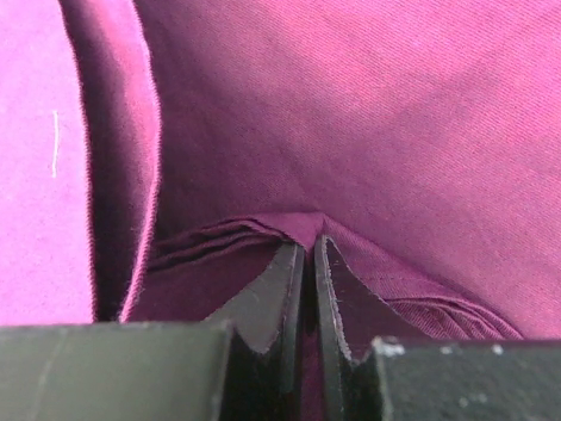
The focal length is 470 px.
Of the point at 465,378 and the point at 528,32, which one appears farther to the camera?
the point at 528,32

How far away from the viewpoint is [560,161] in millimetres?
114

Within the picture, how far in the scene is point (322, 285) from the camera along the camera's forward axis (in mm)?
102

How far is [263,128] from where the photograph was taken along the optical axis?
0.15 meters

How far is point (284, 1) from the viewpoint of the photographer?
5.17 inches

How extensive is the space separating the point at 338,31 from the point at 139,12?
0.215 ft

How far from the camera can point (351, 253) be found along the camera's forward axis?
14.2 centimetres

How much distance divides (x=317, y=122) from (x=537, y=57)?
0.06 m

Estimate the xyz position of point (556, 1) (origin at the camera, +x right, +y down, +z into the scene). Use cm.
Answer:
(6.5, -4.9, 10.2)

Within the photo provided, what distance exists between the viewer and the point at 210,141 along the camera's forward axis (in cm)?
15.3

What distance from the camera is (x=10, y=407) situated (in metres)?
0.03

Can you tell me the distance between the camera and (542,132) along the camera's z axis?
4.49 inches

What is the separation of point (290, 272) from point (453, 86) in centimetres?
6.6

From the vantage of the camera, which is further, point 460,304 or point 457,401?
point 460,304

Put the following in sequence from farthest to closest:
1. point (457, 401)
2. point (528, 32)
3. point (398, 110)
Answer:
point (398, 110)
point (528, 32)
point (457, 401)

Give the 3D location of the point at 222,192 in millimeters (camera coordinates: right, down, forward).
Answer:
(-19, -6, 155)

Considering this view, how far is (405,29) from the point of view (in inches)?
4.77

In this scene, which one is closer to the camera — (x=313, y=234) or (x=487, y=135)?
(x=487, y=135)

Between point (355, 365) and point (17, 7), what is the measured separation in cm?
15.6

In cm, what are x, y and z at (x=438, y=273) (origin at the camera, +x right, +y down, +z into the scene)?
(4.8, 1.9, 13.9)

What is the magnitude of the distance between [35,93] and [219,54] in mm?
58

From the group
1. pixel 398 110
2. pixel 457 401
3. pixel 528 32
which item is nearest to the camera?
pixel 457 401

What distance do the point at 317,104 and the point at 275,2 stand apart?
3.1 cm
